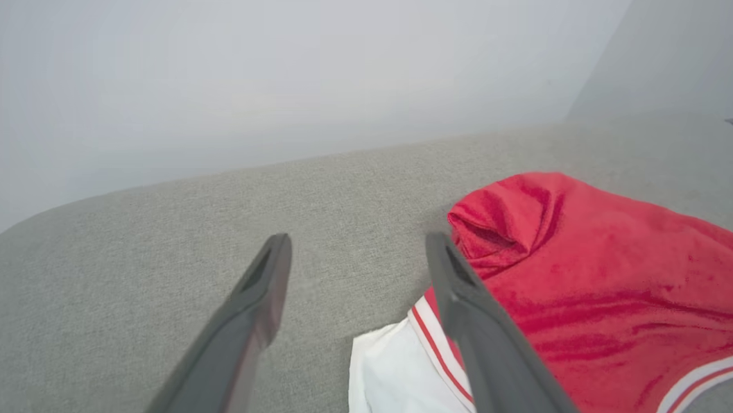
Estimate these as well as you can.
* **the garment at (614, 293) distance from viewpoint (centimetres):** 25.6
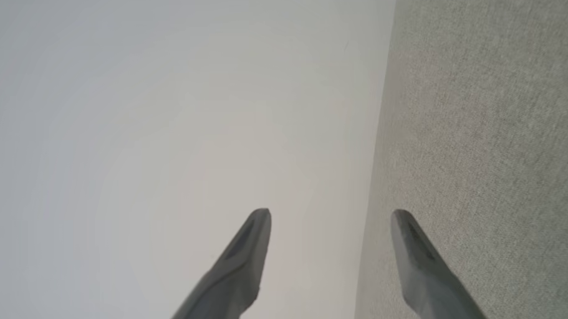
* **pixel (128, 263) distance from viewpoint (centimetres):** 76.0
